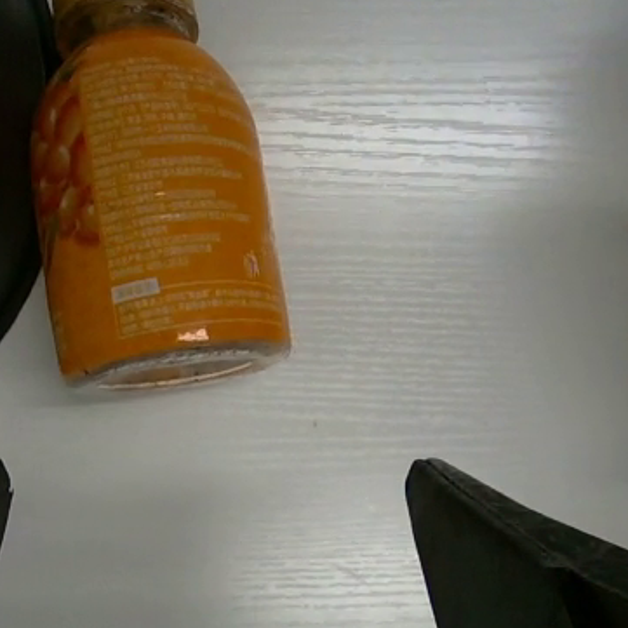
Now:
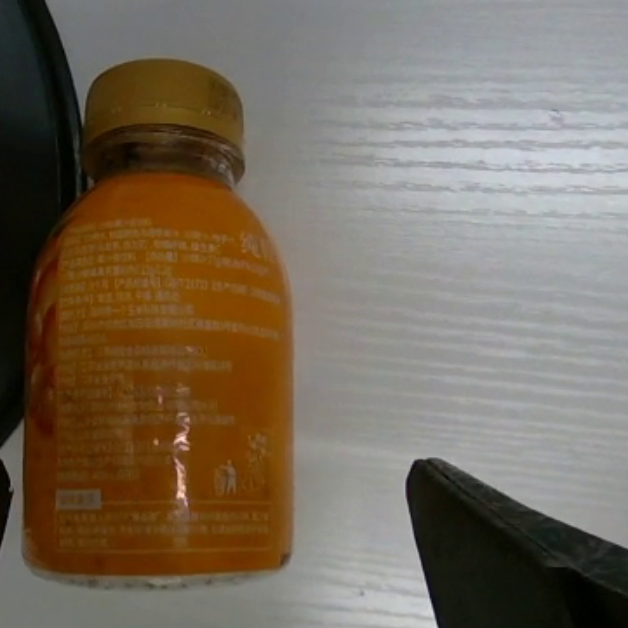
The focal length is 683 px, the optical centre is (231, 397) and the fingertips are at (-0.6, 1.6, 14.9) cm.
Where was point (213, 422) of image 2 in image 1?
[236, 219]
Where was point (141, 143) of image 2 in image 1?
[123, 5]
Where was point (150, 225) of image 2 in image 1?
[160, 61]
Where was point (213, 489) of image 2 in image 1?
[244, 272]
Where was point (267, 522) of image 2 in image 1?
[279, 305]
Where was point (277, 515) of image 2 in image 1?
[281, 303]
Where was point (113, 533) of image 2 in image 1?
[174, 310]
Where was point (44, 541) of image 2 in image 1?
[100, 340]
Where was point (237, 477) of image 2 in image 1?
[258, 264]
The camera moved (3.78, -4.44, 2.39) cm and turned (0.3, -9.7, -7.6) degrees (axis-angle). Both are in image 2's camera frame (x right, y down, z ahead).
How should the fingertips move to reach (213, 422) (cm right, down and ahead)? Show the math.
In image 1: (236, 219)
Lens distortion: small
Without the rotation = (236, 219) rotated by (-0.3, 9.7, 7.6) degrees = (376, 230)
Shift in y = 230 − 422 = -192 px
Pixels from centre = 230 − 397 = -167 px
Depth = (focal length × move down − pixels from centre × move ahead) / shift = (683 × (-4.44) − (-167) × 2.39) / (-192) = (-3032.52 − (-399.13)) / (-192) = -2633.39 / (-192) = 13.7 cm
Right of the camera = (x − centre x) × depth / focal length = (213 − 231) × 13.7 / 683 = -0.4 cm
Down from the camera = (y − centre y) × depth / focal length = (422 − 397) × 13.7 / 683 = 0.5 cm
From the fingertips = (right, down, depth) − fingertips = (-0.4, 0.5, 13.7) − (-0.6, 1.6, 14.9) = (0.2, -1.1, -1.2) cm
Between the fingers? maybe
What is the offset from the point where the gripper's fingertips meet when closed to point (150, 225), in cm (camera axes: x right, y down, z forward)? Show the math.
In image 1: (160, 61)
Lens distortion: small
Without the rotation = (160, 61) rotated by (-0.3, 9.7, 7.6) degrees = (320, 66)
Shift in x = 320 − 150 = 170 px
Pixels from centre = 320 − 231 = 89 px
Depth = (focal length × move right − pixels from centre × move ahead) / shift = (683 × 3.78 − 89 × 2.39) / 170 = (2581.74 − 212.71) / 170 = 2369.03 / 170 = 13.9 cm
Right of the camera = (x − centre x) × depth / focal length = (150 − 231) × 13.9 / 683 = -1.6 cm
Down from the camera = (y − centre y) × depth / focal length = (225 − 397) × 13.9 / 683 = -3.5 cm
From the fingertips = (right, down, depth) − fingertips = (-1.6, -3.5, 13.9) − (-0.6, 1.6, 14.9) = (-1.0, -5.1, -1.0) cm
Between the fingers? no
